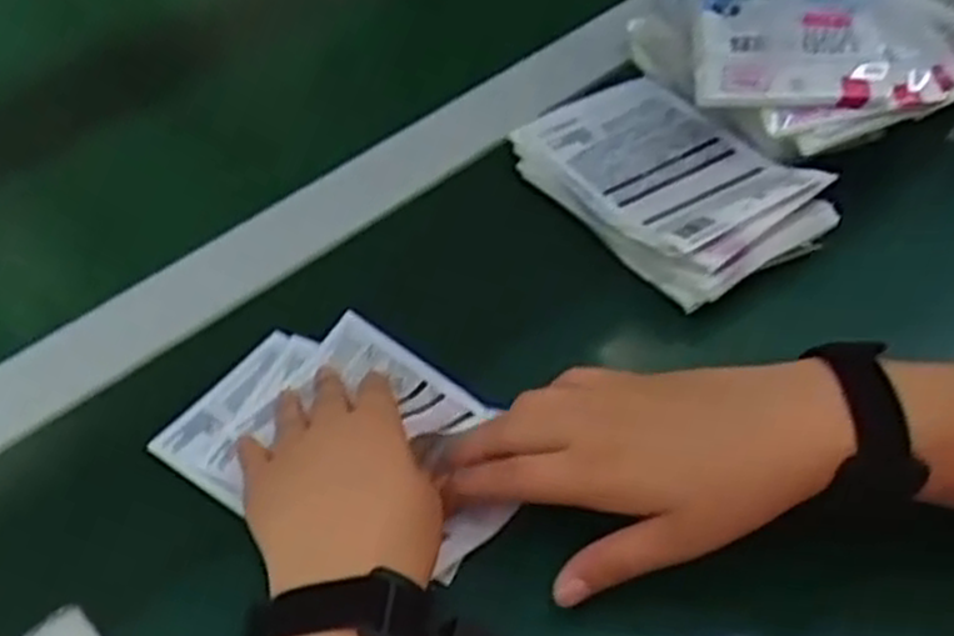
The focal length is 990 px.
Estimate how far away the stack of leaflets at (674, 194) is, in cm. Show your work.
Edge pixels: (510, 135), (838, 221)
Physical span ≈ 19.6 cm
Span in pixels = √((838 − 510)² + (221 − 135)²) = 339 px
Depth = focal length × physical span ÷ span in pixels = 990 × 19.6 ÷ 339 = 57.2 cm
